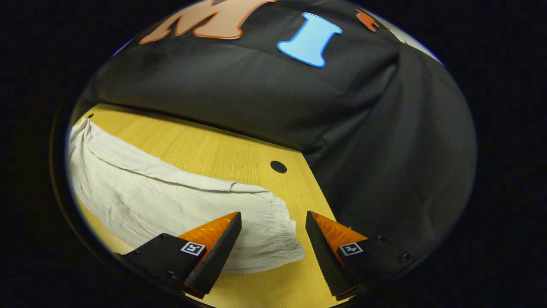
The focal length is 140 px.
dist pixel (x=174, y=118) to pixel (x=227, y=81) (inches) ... 9.6
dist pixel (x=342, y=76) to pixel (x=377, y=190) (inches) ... 21.8
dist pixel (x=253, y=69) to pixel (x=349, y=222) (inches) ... 31.3
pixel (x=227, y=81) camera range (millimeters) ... 306
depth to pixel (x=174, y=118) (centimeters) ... 36.7
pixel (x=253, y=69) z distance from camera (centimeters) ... 29.5
